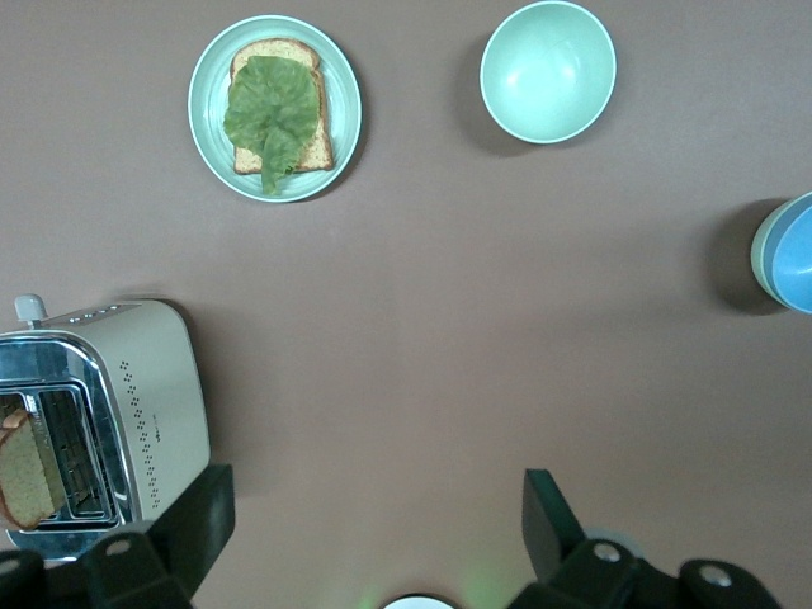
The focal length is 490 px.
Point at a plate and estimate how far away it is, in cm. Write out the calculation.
Pixel: (209, 76)
Edges: (188, 109), (360, 109)
Size in pixels = 360 − 188 = 172 px
True size ≈ 19.9 cm
Distance from the camera = focal length × true size ÷ size in pixels = 490 × 19.9 ÷ 172 = 56.7 cm
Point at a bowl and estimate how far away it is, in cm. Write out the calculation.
Pixel: (548, 69)
Edges: (480, 71), (615, 71)
Size in pixels = 615 − 480 = 135 px
True size ≈ 13.5 cm
Distance from the camera = focal length × true size ÷ size in pixels = 490 × 13.5 ÷ 135 = 49.0 cm
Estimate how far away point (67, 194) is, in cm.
61.0
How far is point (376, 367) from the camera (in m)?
0.628
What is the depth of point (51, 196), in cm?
61.1
